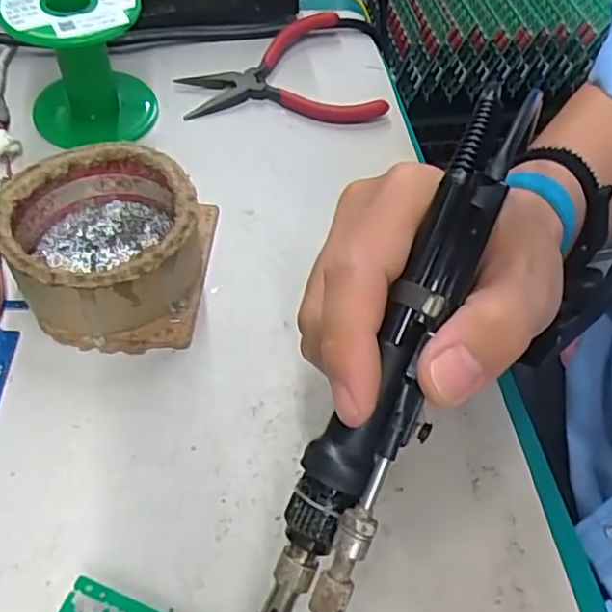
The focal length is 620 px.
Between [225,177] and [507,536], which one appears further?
[225,177]

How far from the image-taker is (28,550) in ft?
0.787

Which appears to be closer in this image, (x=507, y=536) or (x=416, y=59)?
(x=507, y=536)

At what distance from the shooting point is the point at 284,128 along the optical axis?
14.65 inches

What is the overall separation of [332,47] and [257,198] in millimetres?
152

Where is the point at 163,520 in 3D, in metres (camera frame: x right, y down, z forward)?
(-0.054, 0.082, 0.247)

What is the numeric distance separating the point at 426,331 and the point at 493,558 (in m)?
0.110

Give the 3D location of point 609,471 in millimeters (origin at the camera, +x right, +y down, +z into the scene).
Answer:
(190, 103, 384)

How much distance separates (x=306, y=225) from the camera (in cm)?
33.0

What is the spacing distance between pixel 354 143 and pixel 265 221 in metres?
0.082

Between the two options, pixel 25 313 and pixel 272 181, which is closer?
pixel 25 313

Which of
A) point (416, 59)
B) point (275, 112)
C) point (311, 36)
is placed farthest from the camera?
point (416, 59)

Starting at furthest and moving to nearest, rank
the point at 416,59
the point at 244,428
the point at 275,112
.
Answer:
1. the point at 416,59
2. the point at 275,112
3. the point at 244,428

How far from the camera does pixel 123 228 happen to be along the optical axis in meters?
0.317

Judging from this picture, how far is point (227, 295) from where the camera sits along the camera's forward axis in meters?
0.304

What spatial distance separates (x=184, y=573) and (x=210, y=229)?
0.162 meters

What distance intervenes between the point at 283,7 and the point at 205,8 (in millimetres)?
53

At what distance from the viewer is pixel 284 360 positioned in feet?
0.940

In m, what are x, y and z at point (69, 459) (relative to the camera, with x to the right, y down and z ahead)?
(-0.094, 0.061, 0.258)

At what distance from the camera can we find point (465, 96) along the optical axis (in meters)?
0.791

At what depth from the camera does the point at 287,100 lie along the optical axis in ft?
1.239

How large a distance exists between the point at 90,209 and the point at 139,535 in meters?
0.164

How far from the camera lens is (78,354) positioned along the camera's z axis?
283 mm
